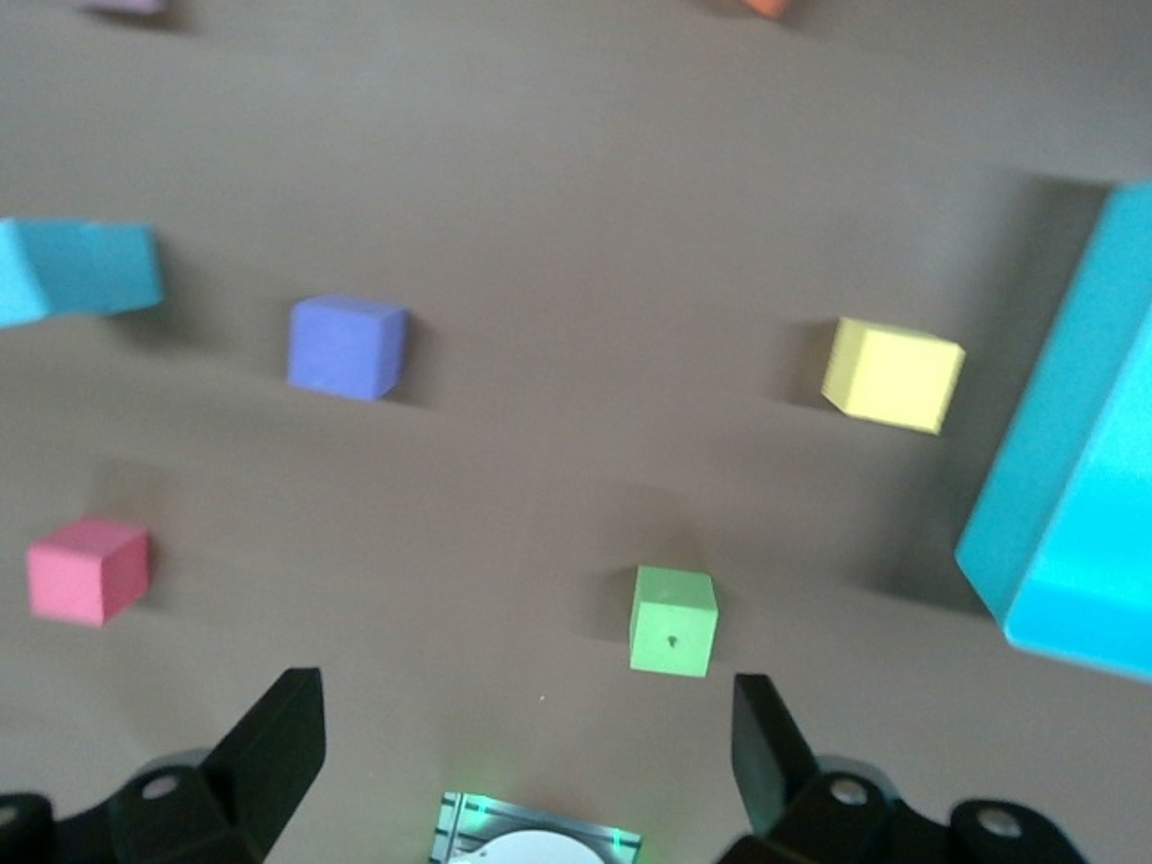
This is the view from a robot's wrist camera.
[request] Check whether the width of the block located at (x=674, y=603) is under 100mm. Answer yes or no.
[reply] Yes.
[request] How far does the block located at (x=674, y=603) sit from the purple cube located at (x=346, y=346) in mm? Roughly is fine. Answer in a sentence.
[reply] They're about 309mm apart.
